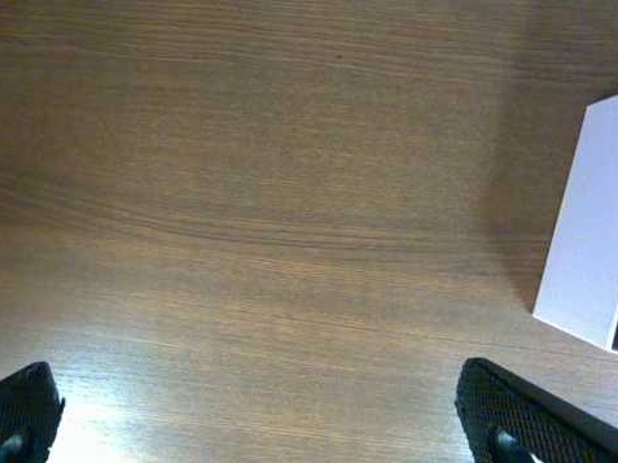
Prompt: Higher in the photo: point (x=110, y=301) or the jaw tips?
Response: Point (x=110, y=301) is higher in the photo.

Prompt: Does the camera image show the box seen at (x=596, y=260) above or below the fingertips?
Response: The box seen at (x=596, y=260) appears above the fingertips in the camera image.

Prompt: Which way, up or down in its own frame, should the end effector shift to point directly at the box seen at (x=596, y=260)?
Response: It's down in the gripper's frame.

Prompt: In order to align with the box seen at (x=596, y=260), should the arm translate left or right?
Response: Right for the box.

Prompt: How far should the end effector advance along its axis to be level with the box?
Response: About 7.8 in, forward only.

